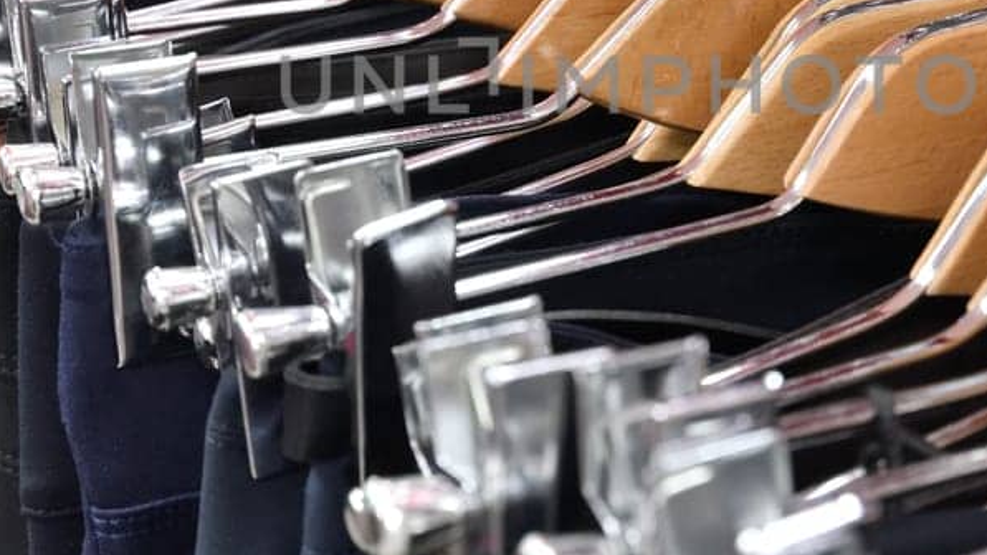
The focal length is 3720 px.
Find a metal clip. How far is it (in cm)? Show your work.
Location: (143, 177)
Edges: (129, 362), (151, 58)
Size in pixels = √((151 − 129)² + (362 − 58)²) = 305 px
True size ≈ 6.8 cm
Depth = focal length × true size / size in pixels = 3720 × 6.8 / 305 = 82.9 cm
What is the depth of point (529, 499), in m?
0.720
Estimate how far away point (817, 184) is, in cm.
83.2
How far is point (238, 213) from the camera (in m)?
0.801
